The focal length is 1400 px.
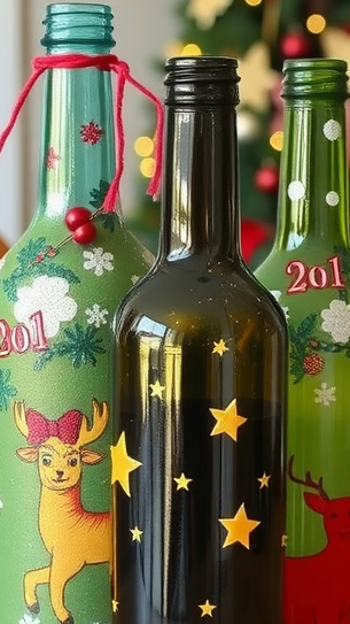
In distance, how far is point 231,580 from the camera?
48 cm

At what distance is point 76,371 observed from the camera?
525mm

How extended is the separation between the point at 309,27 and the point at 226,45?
0.17 meters

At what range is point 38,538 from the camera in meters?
0.53

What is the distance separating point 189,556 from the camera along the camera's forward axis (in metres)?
0.48

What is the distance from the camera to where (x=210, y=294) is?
1.57 ft

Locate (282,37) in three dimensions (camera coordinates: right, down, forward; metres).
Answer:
(0.22, -0.55, 2.82)

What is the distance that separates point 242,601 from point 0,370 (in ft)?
0.43

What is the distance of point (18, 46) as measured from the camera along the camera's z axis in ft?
9.32

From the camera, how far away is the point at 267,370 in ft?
1.59

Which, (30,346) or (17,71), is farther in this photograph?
(17,71)

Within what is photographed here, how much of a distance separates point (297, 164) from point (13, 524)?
0.60 feet

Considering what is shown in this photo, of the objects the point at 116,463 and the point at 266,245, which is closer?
the point at 116,463

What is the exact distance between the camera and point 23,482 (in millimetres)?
533

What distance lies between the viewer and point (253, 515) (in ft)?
1.58

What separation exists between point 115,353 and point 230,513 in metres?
0.07

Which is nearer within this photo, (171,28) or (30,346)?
(30,346)

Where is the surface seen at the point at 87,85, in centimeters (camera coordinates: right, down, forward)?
(-3, -9, 54)

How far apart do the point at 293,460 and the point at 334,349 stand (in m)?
0.05

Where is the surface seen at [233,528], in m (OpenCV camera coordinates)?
(0.02, 0.07, 0.48)

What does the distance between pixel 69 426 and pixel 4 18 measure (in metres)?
2.40
